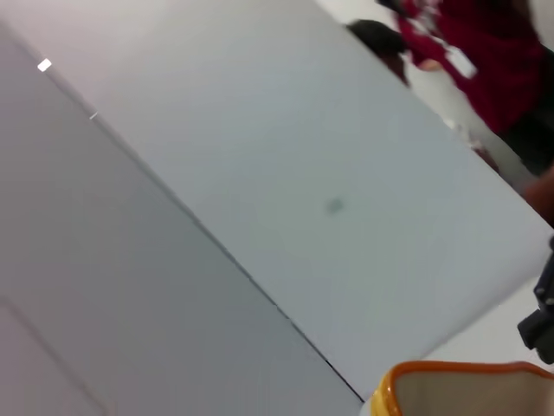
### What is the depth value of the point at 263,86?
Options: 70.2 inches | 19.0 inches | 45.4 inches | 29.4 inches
29.4 inches

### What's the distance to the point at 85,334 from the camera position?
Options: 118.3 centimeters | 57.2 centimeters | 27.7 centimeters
57.2 centimeters

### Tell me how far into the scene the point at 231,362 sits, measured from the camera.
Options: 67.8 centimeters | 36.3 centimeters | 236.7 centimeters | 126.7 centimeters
67.8 centimeters

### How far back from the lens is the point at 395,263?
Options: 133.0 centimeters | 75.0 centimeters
75.0 centimeters

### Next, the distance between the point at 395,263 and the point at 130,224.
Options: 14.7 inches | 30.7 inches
14.7 inches

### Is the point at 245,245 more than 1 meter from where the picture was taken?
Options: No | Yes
No

